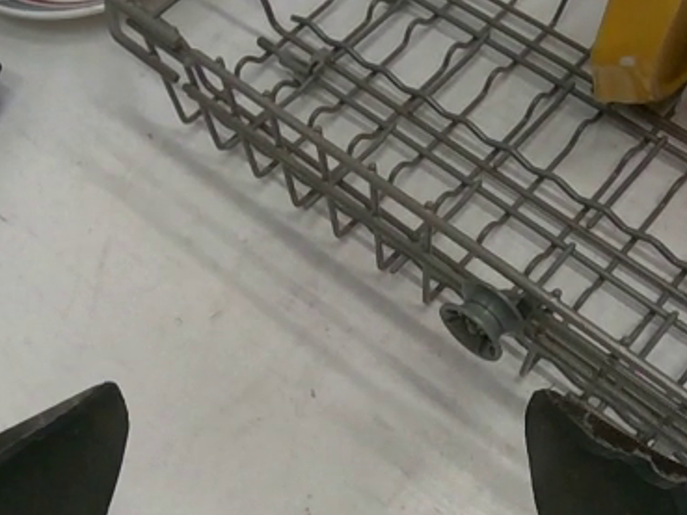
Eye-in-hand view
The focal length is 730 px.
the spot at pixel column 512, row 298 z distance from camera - 27.8 cm
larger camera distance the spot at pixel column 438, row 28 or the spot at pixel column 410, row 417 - the spot at pixel column 438, row 28
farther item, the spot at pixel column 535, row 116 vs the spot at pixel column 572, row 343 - the spot at pixel column 535, row 116
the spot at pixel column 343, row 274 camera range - 37.9 cm
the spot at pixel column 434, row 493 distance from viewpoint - 32.1 cm
